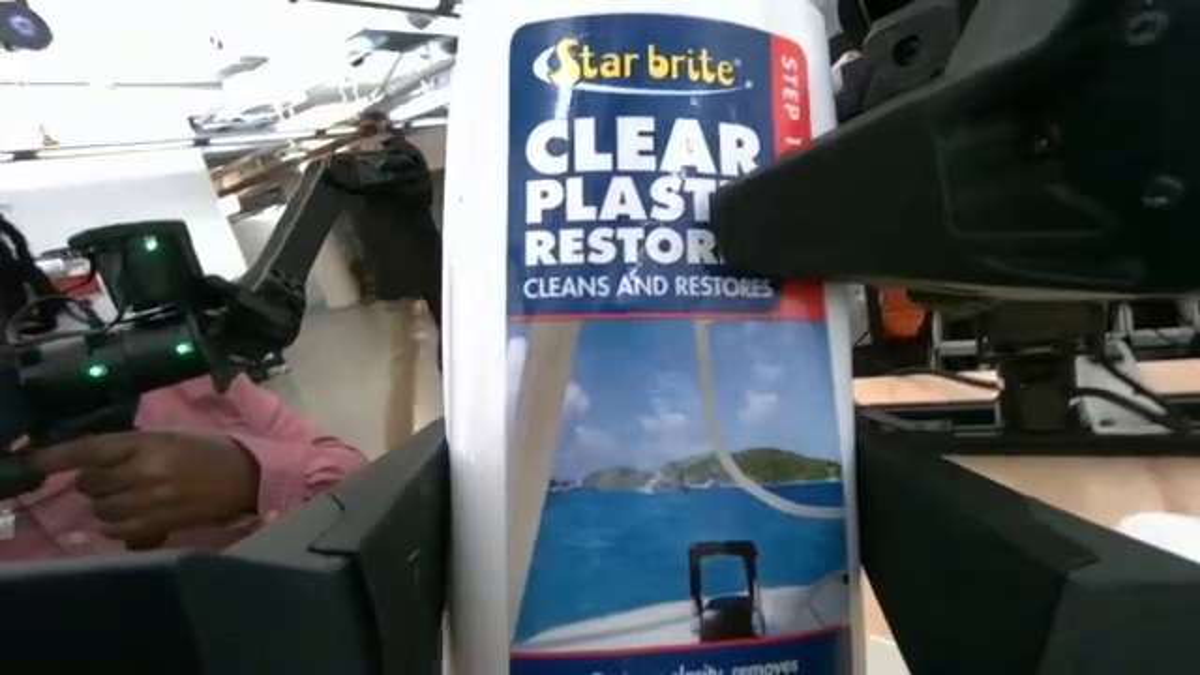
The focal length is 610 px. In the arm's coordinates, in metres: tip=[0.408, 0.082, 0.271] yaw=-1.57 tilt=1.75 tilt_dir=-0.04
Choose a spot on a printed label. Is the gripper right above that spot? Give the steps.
Printed label: at (645, 282)
Where the gripper would land: (662, 446)
Gap right in the picture: about 0.003 m
Gap up in the picture: about -0.012 m (measured parallel to the ground, though from here the point appears above the landing spot)
Picture right, in the arm's axes = (cos(yaw), sin(yaw)) = (cos(-1.57), sin(-1.57)) = (0.001, -1.000)
Picture up, in the arm's axes = (-sin(yaw), cos(yaw)) = (1.000, 0.001)
Move = gap right * picture right + gap up * picture up = 0.003 * (0.001, -1.000) + (-0.012) * (1.000, 0.001) = (-0.012, -0.003) m
New position = tip + move = (0.408, 0.082) + (-0.012, -0.003) = (0.396, 0.079) m
Distance to move = sqrt((-0.012)^2 + (-0.003)^2) = 0.012 m
Lined up (within 0.02 m)? 0.012 < 0.02, so yes
